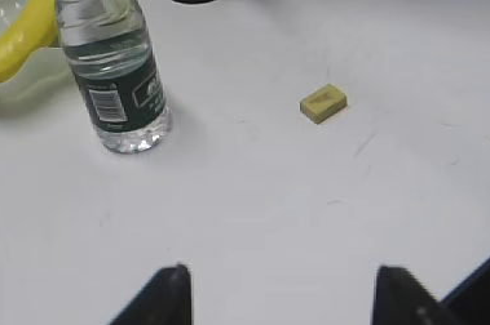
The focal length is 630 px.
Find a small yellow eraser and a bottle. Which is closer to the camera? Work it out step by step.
Small yellow eraser: pixel (326, 101), depth ≈ 49.3 cm
Bottle: pixel (105, 41), depth ≈ 41.4 cm
Depths: 41.4 < 49.3
Closer to the camera: bottle
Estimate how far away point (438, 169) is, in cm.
45.3
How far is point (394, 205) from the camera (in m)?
0.435
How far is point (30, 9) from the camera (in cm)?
55.2
